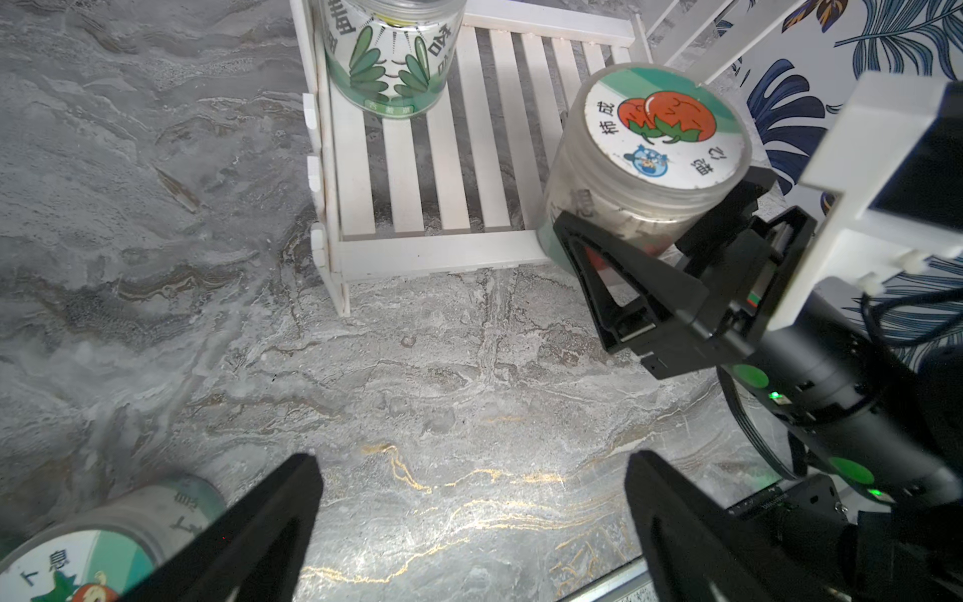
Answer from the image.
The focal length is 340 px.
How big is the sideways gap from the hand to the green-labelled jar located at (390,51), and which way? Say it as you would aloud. Left five centimetres.
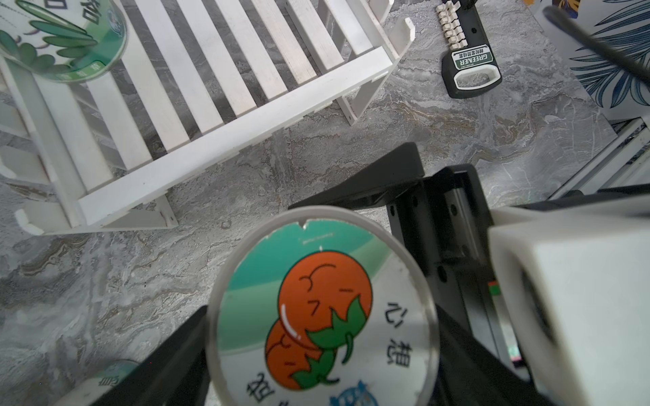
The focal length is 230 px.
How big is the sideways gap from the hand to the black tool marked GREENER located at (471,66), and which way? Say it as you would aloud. Right twenty-five centimetres.
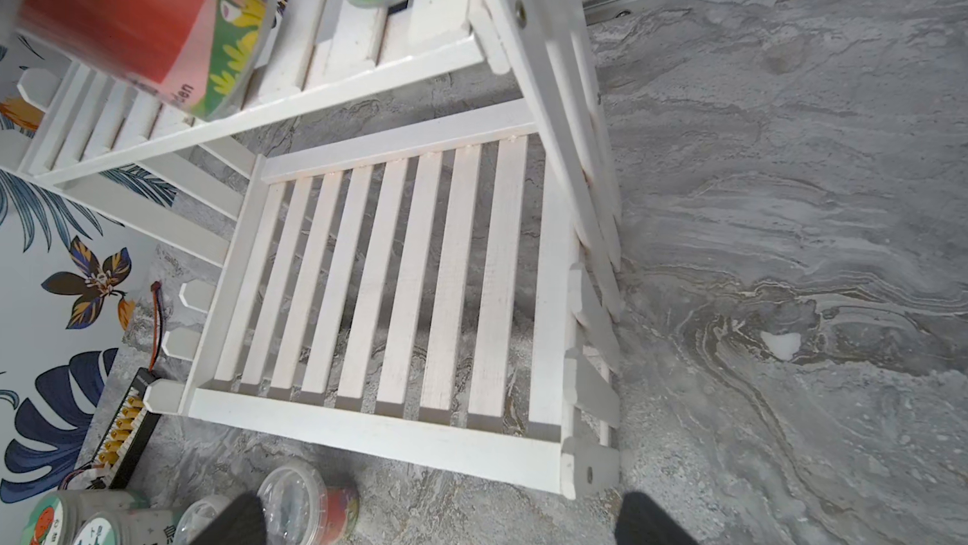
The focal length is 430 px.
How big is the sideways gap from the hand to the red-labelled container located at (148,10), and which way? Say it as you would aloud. Left nine centimetres.
